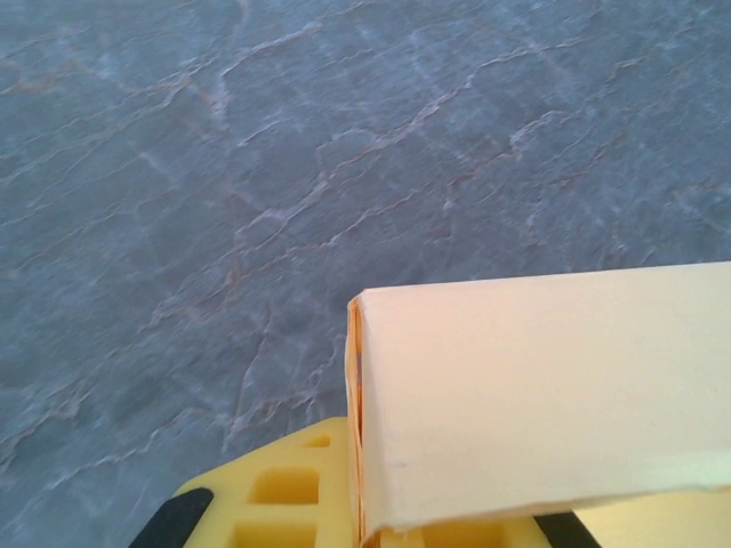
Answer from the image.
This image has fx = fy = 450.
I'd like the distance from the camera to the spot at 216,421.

The spot at 216,421 sits about 15.4 centimeters away.

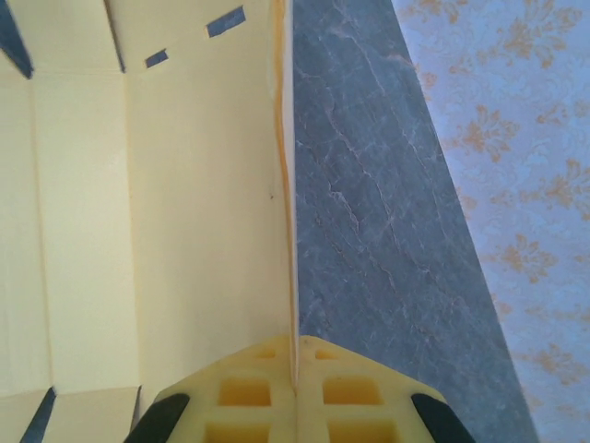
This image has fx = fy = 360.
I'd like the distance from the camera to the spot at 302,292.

The spot at 302,292 sits about 26.5 centimeters away.

